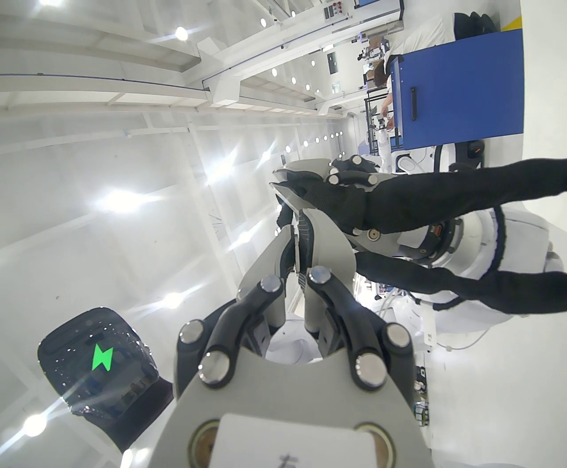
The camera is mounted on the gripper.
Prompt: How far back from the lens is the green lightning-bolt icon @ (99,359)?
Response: Maybe 42.1 cm.

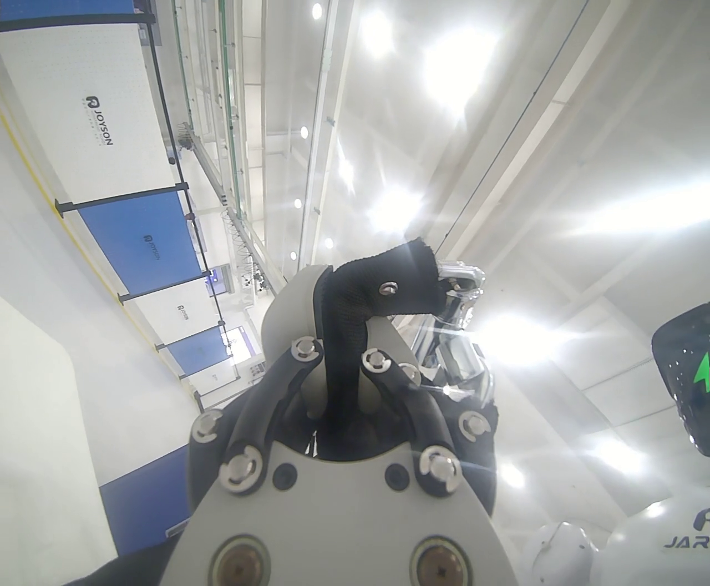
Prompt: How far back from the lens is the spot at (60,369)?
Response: Maybe 49.4 cm.

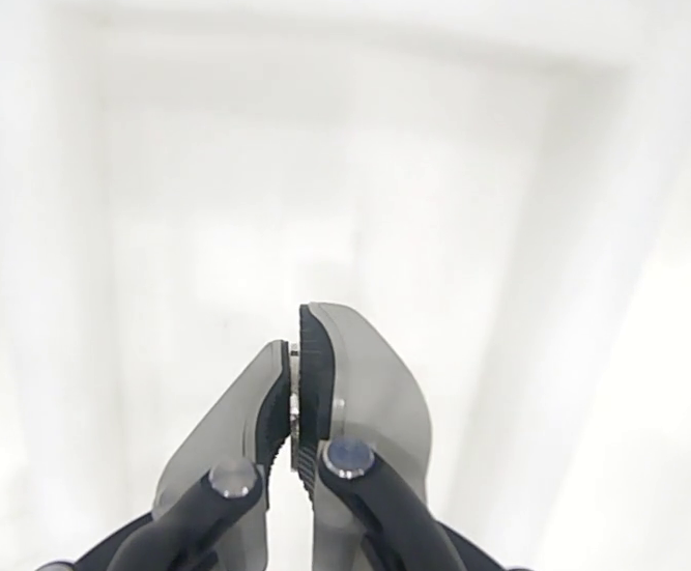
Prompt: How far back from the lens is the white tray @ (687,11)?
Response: Maybe 21.6 cm.

